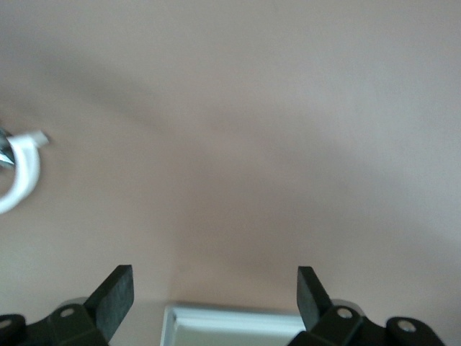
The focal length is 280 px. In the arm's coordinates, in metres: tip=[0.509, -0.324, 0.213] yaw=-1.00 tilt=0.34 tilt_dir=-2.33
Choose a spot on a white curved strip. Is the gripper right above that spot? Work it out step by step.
White curved strip: pixel (18, 176)
Spot straight below the gripper: (210, 156)
Offset right in the image ~ -0.230 m
Offset up in the image ~ -0.006 m
Image right, in the arm's axes = (cos(yaw), sin(yaw)) = (cos(-1.00), sin(-1.00)) = (0.540, -0.841)
Image up, in the arm's axes = (-sin(yaw), cos(yaw)) = (0.841, 0.540)
Move = offset right * image right + offset up * image up = -0.230 * (0.540, -0.841) + (-0.006) * (0.841, 0.540) = (-0.129, 0.190) m
Goal = tip + move = (0.509, -0.324) + (-0.129, 0.190) = (0.380, -0.134) m
Length of the move = sqrt((-0.129)**2 + 0.190**2) = 0.230 m
Lined up (within 0.02 m)? 0.230 >= 0.02, so no
